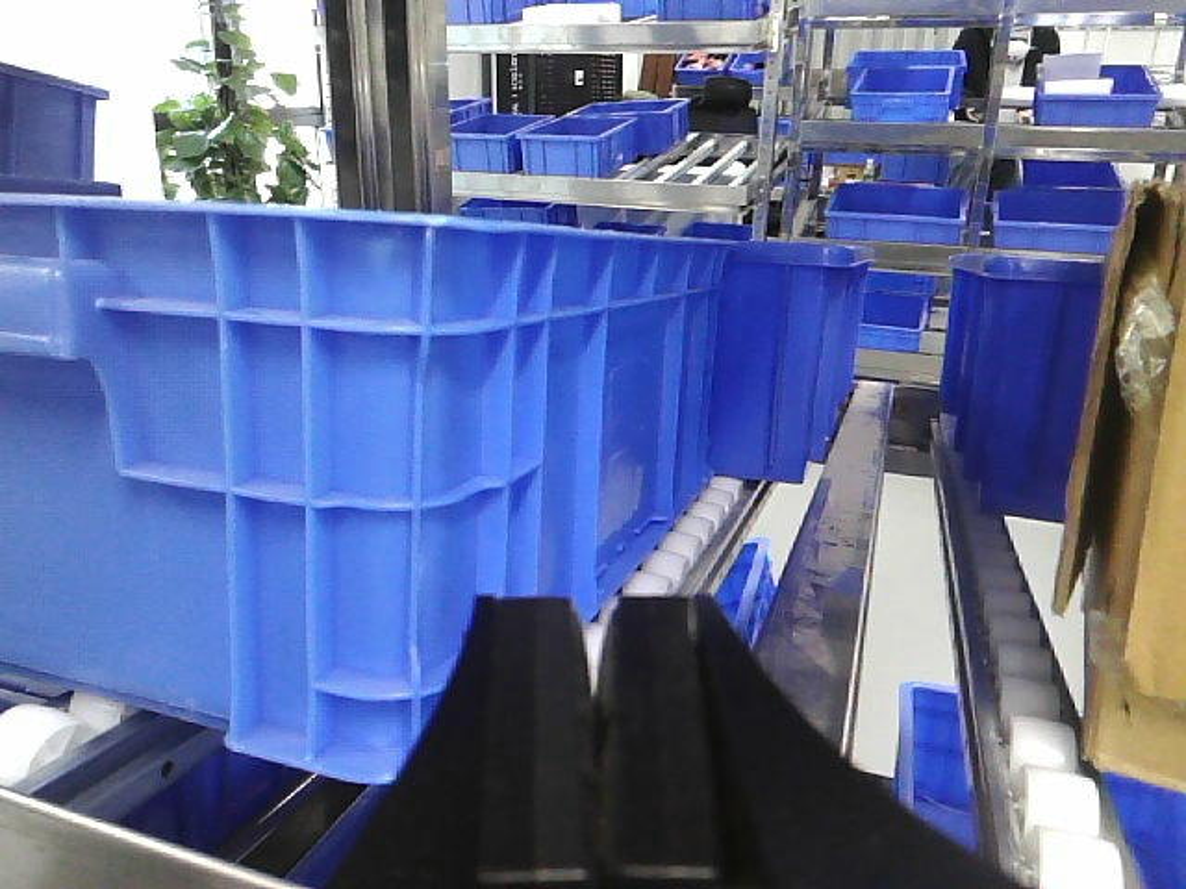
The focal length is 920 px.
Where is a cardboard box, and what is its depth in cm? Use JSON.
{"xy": [1125, 495], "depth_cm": 31.2}
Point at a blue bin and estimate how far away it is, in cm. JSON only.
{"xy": [569, 147], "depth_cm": 272.9}
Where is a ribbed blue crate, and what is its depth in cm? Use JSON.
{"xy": [866, 212], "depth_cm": 266.4}
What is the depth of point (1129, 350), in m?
0.295
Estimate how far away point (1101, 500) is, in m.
0.336
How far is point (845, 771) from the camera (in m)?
0.077
